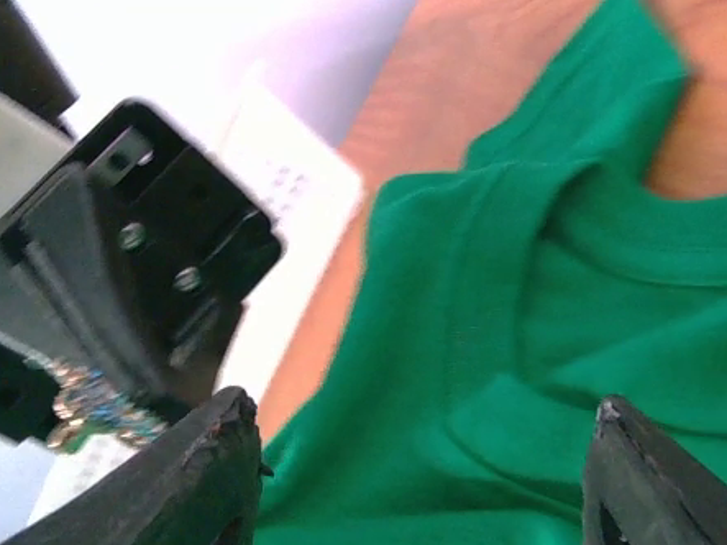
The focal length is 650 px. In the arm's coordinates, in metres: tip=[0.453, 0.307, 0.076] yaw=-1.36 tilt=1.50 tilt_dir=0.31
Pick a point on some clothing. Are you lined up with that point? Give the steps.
Clothing: pixel (537, 286)
Going straight down, the gripper lands at: (721, 540)
Gap right in the picture ≈ -0.020 m
Gap up in the picture ≈ 0.077 m
Picture right, in the arm's axes = (cos(yaw), sin(yaw)) = (cos(-1.36), sin(-1.36)) = (0.209, -0.978)
Picture up, in the arm's axes = (-sin(yaw), cos(yaw)) = (0.978, 0.209)
Move = gap right × picture right + gap up × picture up = -0.020 × (0.209, -0.978) + 0.077 × (0.978, 0.209) = (0.071, 0.036) m
Goal = tip + move = (0.453, 0.307) + (0.071, 0.036) = (0.524, 0.343) m
Distance to move = √(0.071² + 0.036²) = 0.080 m
Lined up (within 0.02 m)? 0.080 ≥ 0.02, so no
